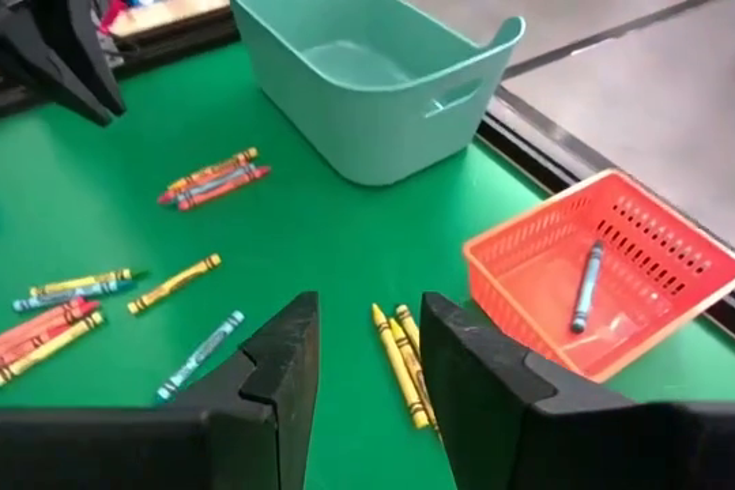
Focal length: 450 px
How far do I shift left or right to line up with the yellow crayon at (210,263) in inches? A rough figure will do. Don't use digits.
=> Left by four inches
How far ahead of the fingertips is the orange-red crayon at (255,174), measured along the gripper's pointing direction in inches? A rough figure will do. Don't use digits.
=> Thirteen inches
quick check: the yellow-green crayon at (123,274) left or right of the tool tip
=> Left
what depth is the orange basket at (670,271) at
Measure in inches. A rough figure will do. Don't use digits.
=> Thirteen inches
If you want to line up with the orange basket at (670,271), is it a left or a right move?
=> Right
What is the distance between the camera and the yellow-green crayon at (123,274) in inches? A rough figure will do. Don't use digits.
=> Fourteen inches
